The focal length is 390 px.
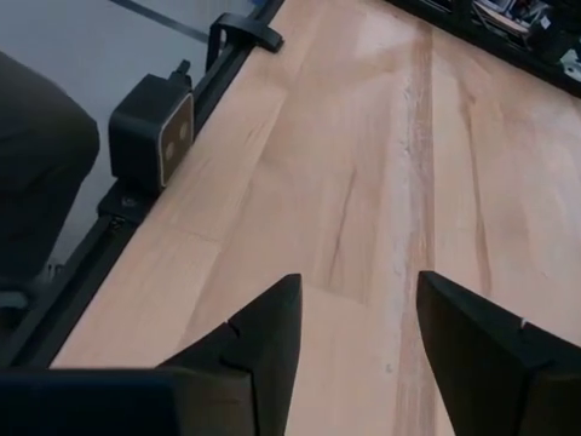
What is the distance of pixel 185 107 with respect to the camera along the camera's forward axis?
22.1cm

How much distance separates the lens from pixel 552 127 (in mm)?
466

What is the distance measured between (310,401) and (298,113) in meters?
0.222

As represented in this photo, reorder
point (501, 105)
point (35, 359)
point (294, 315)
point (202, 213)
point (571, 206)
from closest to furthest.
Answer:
point (294, 315), point (35, 359), point (202, 213), point (571, 206), point (501, 105)

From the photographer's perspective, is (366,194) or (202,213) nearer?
(202,213)

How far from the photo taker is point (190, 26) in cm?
176.4

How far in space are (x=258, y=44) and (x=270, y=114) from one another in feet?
0.311

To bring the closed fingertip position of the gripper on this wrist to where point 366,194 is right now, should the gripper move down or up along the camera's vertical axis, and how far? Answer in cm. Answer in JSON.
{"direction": "up", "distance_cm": 3.7}

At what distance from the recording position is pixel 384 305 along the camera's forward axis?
23.9 centimetres

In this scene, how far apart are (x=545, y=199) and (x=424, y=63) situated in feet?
0.683

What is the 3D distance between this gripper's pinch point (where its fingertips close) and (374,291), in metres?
0.142

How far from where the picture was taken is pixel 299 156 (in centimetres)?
29.5

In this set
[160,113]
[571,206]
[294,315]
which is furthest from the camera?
[571,206]

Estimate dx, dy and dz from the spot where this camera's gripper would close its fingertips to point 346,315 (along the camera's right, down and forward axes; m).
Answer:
(0.014, 0.038, 0.120)

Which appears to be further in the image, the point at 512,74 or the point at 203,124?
the point at 512,74

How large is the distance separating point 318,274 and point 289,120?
0.454ft

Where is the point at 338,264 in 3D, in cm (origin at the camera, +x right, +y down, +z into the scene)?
(3.1, 2.9, 24.7)

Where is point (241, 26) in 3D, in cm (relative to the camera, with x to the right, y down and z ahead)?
(-4.4, -17.4, 36.1)

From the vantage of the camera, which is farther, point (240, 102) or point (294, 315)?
point (240, 102)

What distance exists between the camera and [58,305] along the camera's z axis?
0.624 feet

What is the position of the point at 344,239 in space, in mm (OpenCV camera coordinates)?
(36, 14, 261)

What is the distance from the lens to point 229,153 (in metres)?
0.277

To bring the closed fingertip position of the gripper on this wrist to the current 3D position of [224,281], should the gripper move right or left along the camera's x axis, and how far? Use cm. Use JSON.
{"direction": "left", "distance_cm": 5.4}

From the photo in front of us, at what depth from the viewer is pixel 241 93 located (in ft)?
1.046

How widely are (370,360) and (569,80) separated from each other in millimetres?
564

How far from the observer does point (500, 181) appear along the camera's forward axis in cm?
36.0
